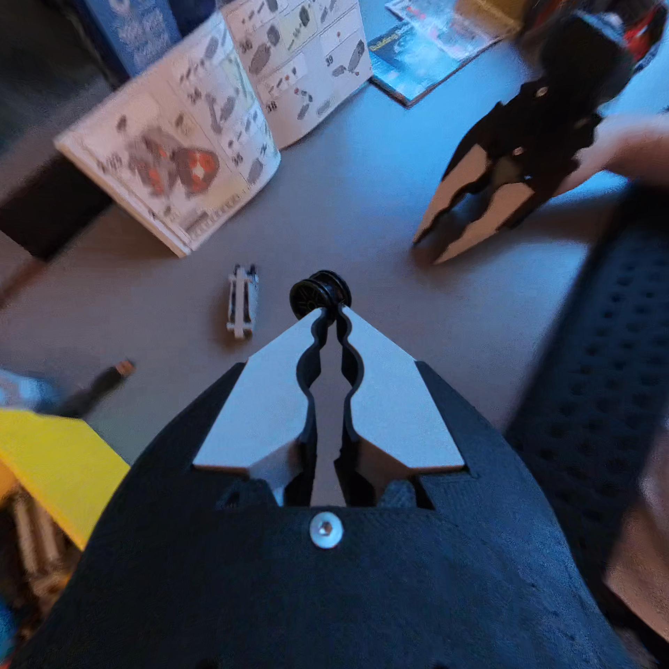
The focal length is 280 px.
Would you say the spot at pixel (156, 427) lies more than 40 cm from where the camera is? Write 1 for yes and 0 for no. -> 0
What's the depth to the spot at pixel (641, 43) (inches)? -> 13.6 in
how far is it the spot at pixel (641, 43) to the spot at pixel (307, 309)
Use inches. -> 21.7 in
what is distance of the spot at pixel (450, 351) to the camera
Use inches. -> 11.2 in
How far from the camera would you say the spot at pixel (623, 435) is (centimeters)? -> 23.8 cm
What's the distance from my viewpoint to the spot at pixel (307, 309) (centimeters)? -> 16.2 cm
